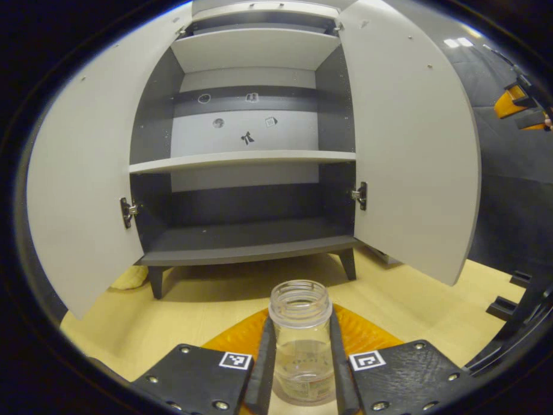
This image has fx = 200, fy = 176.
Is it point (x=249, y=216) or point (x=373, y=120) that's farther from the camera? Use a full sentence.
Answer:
Between point (x=249, y=216) and point (x=373, y=120), the greater distance from the camera belongs to point (x=249, y=216).
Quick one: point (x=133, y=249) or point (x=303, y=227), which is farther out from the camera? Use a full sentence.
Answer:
Looking at point (x=303, y=227) and point (x=133, y=249), the one further back is point (x=303, y=227).
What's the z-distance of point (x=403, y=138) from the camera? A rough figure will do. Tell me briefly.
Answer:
The camera sees point (x=403, y=138) at a depth of 245 mm.
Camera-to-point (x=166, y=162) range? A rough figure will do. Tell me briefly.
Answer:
The z-distance from the camera to point (x=166, y=162) is 318 mm.
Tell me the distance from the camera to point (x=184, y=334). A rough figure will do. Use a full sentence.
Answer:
Relative to the camera, point (x=184, y=334) sits at a depth of 258 mm.
